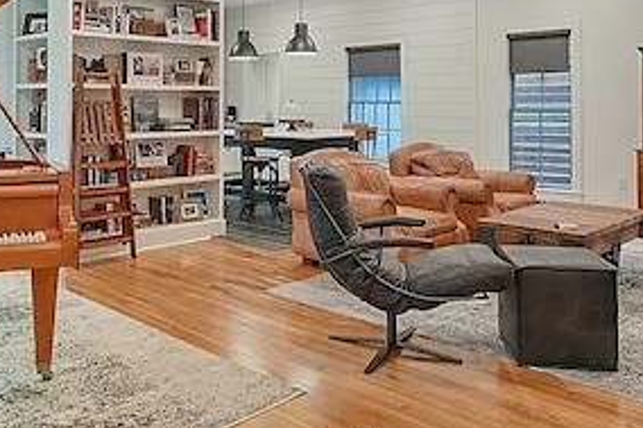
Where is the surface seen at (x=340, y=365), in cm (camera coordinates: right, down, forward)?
(7, 71, 334)

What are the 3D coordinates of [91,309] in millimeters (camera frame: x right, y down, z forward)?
(-1432, 571, 4059)

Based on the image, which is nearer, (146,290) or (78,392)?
(78,392)

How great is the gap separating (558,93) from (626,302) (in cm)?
366

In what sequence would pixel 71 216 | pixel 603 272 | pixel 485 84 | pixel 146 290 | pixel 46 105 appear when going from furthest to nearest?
1. pixel 485 84
2. pixel 46 105
3. pixel 146 290
4. pixel 603 272
5. pixel 71 216

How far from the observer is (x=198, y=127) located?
6296mm

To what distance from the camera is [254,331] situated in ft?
12.4

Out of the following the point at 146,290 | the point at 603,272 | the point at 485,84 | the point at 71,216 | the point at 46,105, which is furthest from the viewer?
the point at 485,84

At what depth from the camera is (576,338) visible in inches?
132

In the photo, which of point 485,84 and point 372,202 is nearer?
point 372,202

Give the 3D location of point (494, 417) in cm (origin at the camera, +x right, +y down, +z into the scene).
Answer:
(68, 80, 288)

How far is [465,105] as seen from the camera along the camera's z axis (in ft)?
26.9

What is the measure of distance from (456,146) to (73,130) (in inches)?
193

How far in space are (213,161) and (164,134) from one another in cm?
69

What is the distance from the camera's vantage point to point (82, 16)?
5120 millimetres

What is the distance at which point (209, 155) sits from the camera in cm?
642

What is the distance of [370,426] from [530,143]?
580cm

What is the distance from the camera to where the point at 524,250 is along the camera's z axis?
361cm

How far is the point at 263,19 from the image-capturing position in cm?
1041

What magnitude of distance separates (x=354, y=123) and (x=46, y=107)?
473 cm

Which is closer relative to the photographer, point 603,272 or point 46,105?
point 603,272

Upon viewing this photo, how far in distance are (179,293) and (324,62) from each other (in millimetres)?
5932

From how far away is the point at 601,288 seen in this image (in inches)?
131
